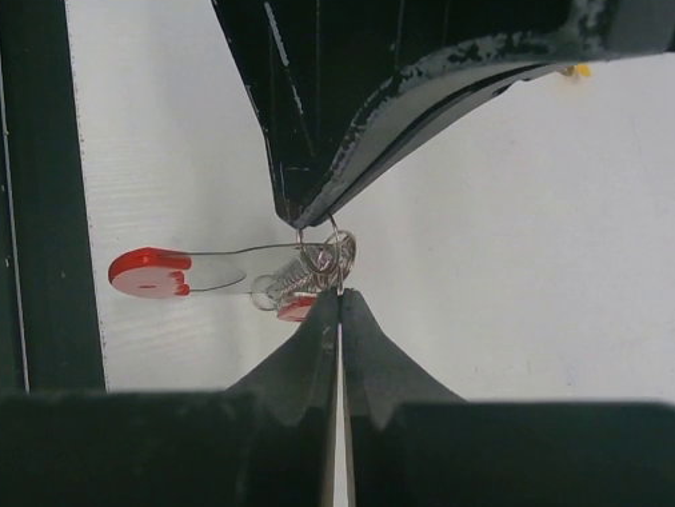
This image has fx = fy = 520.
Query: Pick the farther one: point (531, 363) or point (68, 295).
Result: point (531, 363)
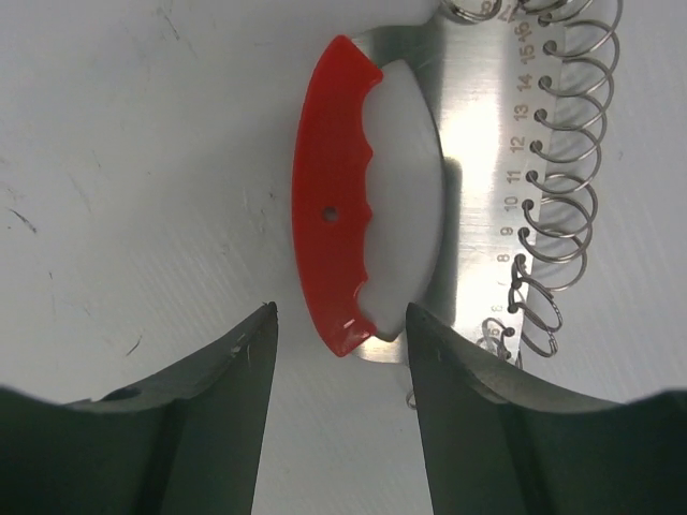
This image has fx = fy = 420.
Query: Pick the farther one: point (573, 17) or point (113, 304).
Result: point (113, 304)
